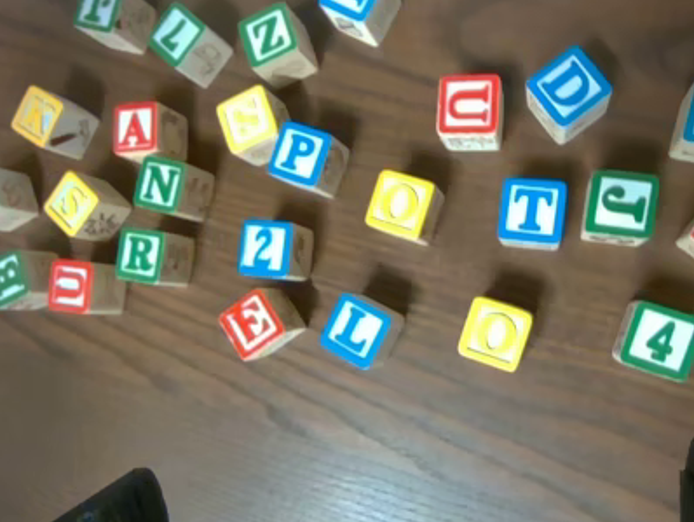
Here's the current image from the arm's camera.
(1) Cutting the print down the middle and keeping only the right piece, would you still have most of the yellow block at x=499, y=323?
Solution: Yes
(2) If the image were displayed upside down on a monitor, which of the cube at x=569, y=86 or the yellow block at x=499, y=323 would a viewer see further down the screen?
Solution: The cube
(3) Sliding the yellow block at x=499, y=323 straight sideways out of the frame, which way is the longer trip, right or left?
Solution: Left
